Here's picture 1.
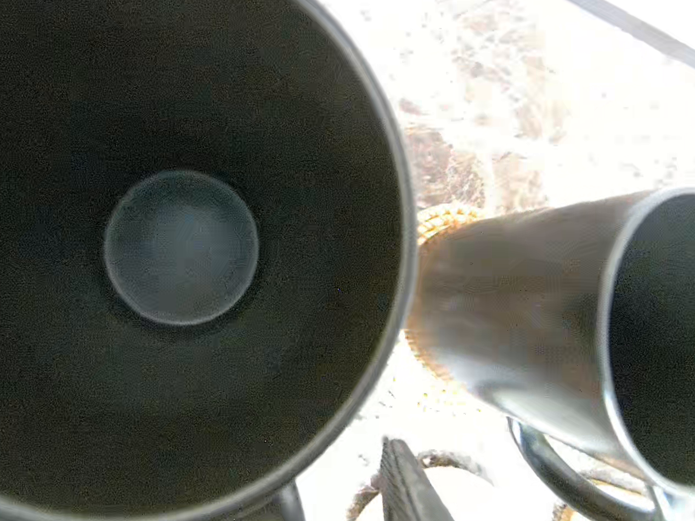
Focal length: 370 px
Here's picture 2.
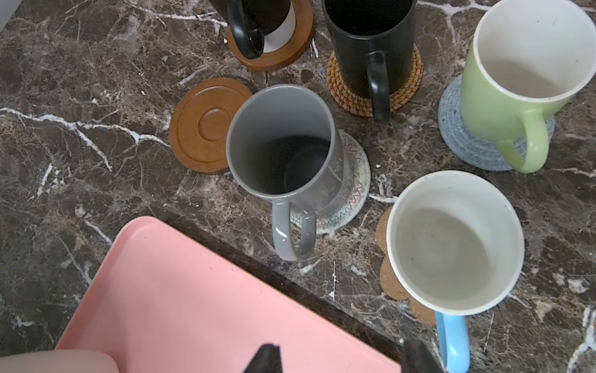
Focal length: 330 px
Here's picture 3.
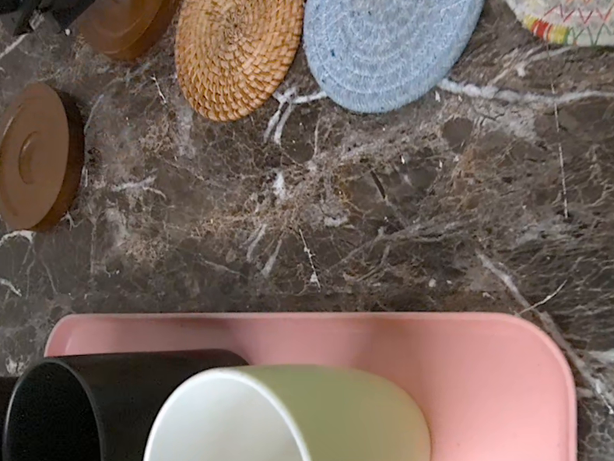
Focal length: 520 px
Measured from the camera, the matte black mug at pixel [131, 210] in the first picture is 5.3 inches away.
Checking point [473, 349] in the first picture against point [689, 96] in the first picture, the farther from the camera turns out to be point [689, 96] in the first picture.
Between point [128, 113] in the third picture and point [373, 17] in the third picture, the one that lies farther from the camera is point [128, 113] in the third picture.
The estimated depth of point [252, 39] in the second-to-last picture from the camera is 12.4 inches.
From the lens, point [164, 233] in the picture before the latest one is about 14.9 inches away.
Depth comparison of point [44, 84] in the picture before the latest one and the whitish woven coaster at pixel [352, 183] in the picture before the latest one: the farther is point [44, 84] in the picture before the latest one.
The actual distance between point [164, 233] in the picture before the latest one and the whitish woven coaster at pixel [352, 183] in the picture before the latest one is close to 8.3 inches.
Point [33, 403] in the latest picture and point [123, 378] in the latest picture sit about 2.2 inches from each other.
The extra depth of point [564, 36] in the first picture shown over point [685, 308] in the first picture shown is 4.1 inches.
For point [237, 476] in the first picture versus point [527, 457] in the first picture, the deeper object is point [527, 457] in the first picture.
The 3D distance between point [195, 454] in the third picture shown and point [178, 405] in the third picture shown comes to 0.9 inches.
